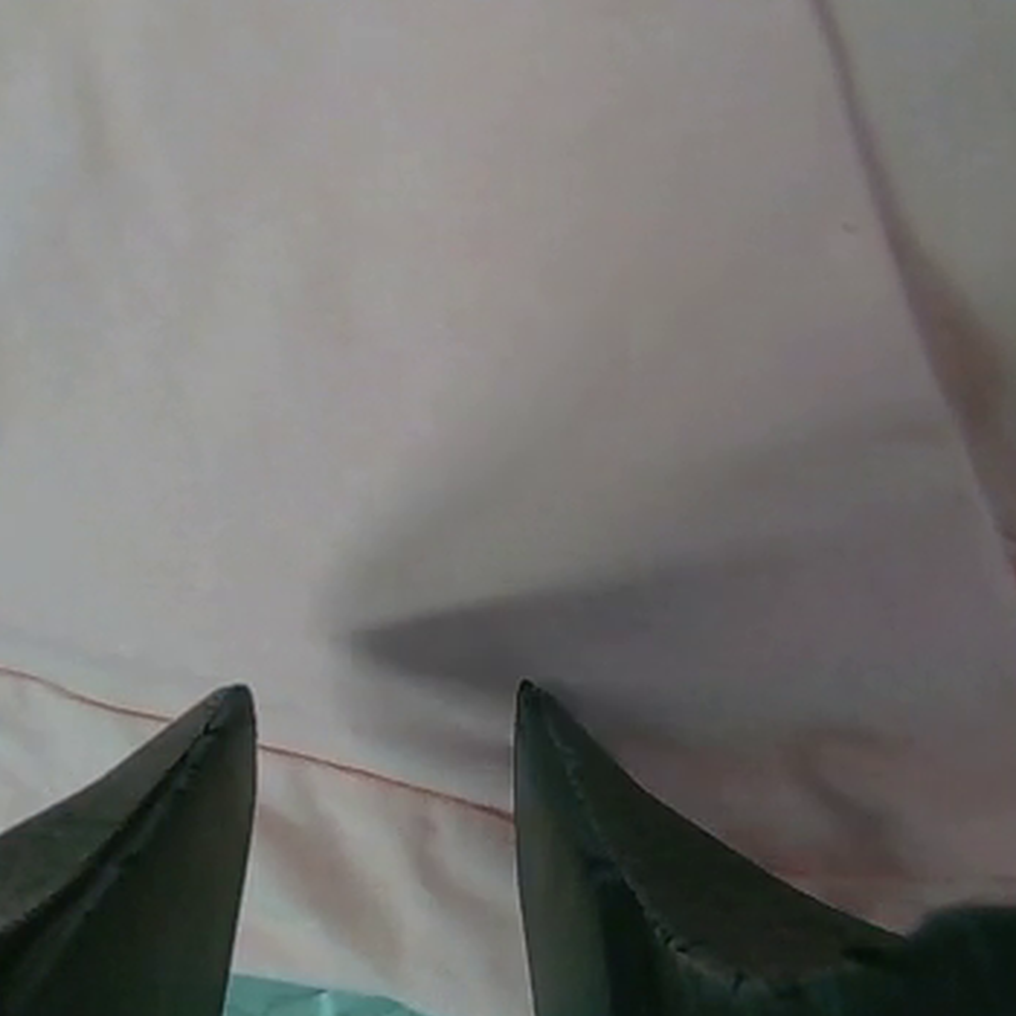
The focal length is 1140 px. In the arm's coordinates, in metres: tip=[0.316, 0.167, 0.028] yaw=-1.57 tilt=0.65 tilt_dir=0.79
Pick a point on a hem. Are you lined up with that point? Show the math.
Hem: pixel (343, 759)
Spot straight below the gripper: (437, 666)
Gap right in the image ~ -0.016 m
Gap up in the image ~ -0.020 m
Image right, in the arm's axes = (cos(yaw), sin(yaw)) = (cos(-1.57), sin(-1.57)) = (0.001, -1.000)
Image up, in the arm's axes = (-sin(yaw), cos(yaw)) = (1.000, 0.001)
Move = gap right * image right + gap up * image up = -0.016 * (0.001, -1.000) + (-0.020) * (1.000, 0.001) = (-0.020, 0.016) m
Goal = tip + move = (0.316, 0.167) + (-0.020, 0.016) = (0.296, 0.183) m
Length of the move = sqrt((-0.020)**2 + 0.016**2) = 0.026 m
Lined up (within 0.02 m)? 0.026 >= 0.02, so no
